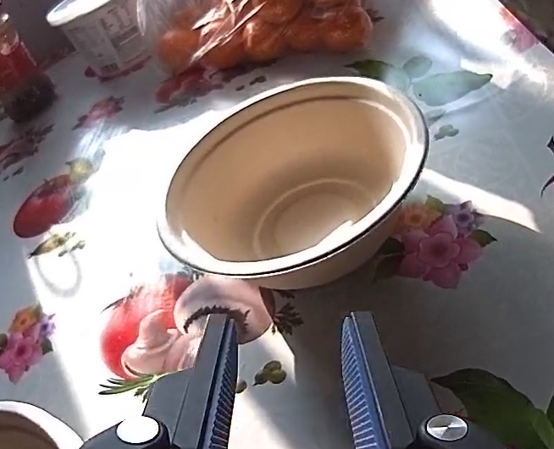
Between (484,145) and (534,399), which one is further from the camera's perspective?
(484,145)

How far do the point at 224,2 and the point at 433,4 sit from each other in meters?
0.174

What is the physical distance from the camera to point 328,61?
38.7cm

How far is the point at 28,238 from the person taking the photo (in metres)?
0.372

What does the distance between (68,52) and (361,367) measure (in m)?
0.686

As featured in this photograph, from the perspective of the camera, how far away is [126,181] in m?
0.372

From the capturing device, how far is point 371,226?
19.0cm

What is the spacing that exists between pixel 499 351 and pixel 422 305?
1.62 inches

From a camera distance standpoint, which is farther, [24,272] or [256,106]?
[24,272]

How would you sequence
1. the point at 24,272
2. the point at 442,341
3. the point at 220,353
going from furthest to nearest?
1. the point at 24,272
2. the point at 442,341
3. the point at 220,353

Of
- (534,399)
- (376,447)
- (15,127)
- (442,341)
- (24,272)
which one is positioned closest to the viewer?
(376,447)

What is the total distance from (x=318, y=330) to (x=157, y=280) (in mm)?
105

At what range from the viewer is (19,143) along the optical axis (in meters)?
0.505

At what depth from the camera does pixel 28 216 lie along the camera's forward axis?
1.288 ft

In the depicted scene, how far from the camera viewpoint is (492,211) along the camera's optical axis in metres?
0.238

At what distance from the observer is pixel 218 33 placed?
1.340 ft

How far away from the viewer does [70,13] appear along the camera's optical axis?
46.5 centimetres

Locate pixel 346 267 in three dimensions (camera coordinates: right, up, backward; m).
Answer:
(0.030, -0.019, -0.222)

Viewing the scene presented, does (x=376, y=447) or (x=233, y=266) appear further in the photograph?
(x=233, y=266)

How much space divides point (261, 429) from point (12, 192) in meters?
0.346

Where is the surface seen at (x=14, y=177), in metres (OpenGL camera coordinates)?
(-0.250, 0.042, -0.453)

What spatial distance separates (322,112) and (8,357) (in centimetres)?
24.3

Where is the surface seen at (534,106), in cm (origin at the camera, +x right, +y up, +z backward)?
(14.6, 6.5, -26.6)
